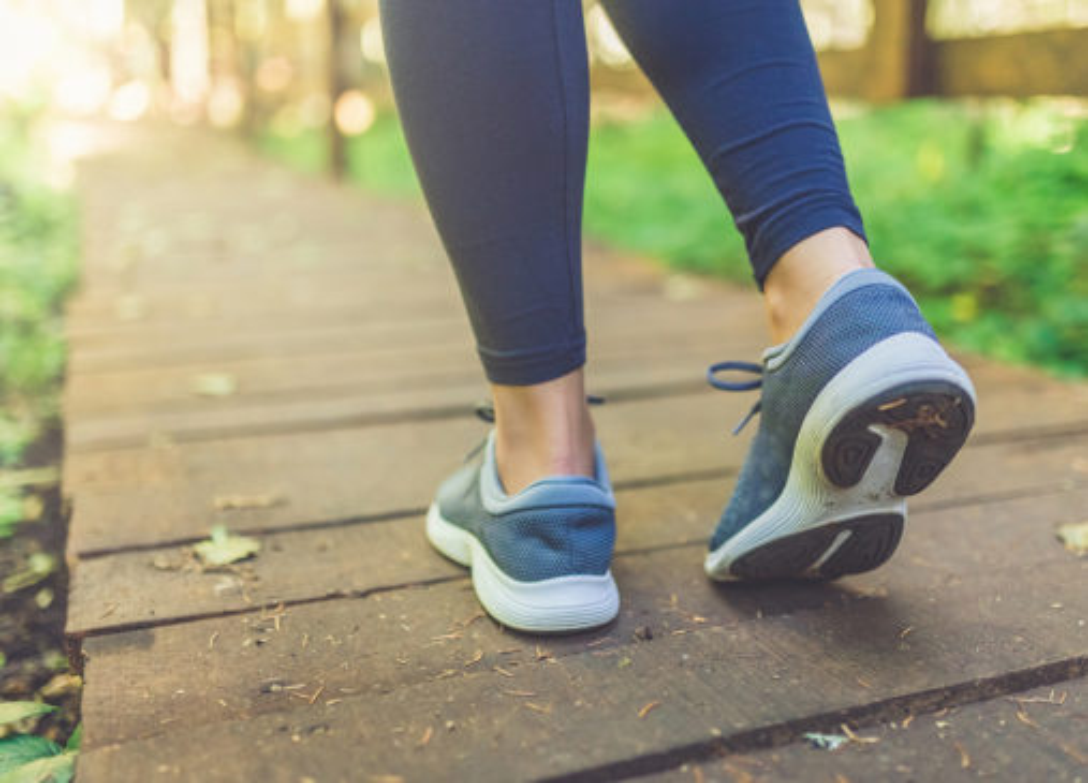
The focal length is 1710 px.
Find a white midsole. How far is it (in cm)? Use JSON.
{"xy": [812, 436], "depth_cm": 94.5}
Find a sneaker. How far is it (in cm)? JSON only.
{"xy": [842, 436], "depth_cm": 92.7}
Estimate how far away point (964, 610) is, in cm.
103.0
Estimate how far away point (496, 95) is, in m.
0.94
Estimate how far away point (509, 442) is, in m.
1.04
